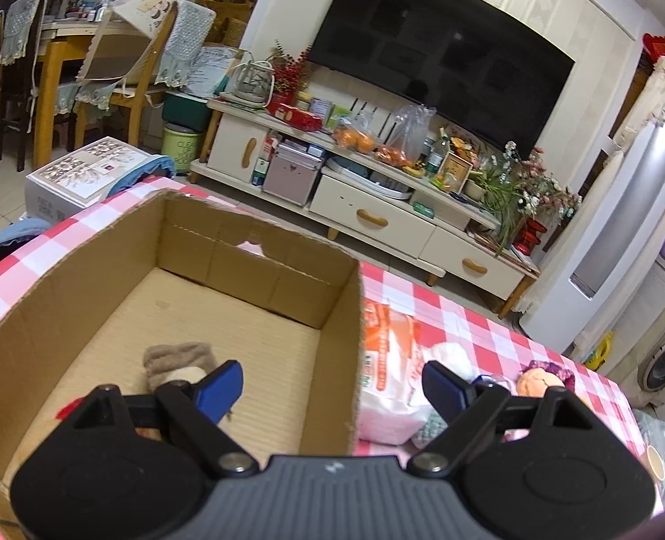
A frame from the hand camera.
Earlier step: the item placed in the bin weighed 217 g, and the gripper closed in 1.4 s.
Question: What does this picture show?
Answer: A black two-jawed gripper is held over a table with a pink-and-white checked cloth, an open cardboard box and some small items, in a living room with a wall-mounted TV.

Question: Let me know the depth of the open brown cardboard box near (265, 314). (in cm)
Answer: 35.1 cm

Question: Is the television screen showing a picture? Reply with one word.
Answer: No

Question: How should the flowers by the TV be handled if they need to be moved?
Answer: Lift them gently by the container, keeping clear of the stems and blooms.

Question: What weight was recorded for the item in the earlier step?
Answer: 217 g

